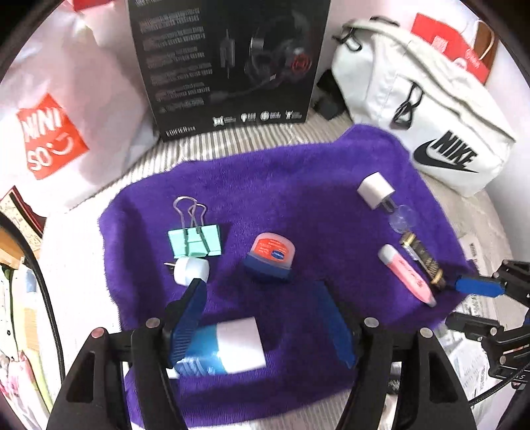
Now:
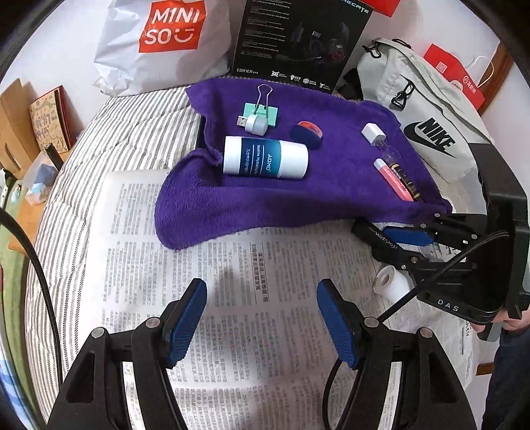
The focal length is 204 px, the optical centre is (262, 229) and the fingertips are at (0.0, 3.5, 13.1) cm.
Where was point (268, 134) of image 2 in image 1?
[214, 275]
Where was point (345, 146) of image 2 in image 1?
[335, 242]
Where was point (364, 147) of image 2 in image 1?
[364, 222]
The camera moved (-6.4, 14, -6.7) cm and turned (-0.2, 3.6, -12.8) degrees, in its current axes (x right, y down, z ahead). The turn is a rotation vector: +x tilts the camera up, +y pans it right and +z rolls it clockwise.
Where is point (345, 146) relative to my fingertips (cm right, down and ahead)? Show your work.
Same point in image 1: (335, 242)
Lens distortion: too large to triangulate
Depth by eye ≈ 25.1 cm
Right of the camera ≈ 11.7 cm
Down from the camera ≈ -11.7 cm
Offset = (right, down, depth) − fingertips = (11.7, -11.7, 25.1) − (0.0, 3.5, 13.1) = (11.7, -15.2, 12.0) cm
Would the fingertips close on that exact spot? no
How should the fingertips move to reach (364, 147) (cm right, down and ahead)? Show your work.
Same point in image 1: (364, 222)
Lens distortion: too large to triangulate
Depth by eye ≈ 26.4 cm
Right of the camera ≈ 15.7 cm
Down from the camera ≈ -12.7 cm
Offset = (right, down, depth) − fingertips = (15.7, -12.7, 26.4) − (0.0, 3.5, 13.1) = (15.7, -16.2, 13.3) cm
Would the fingertips close on that exact spot? no
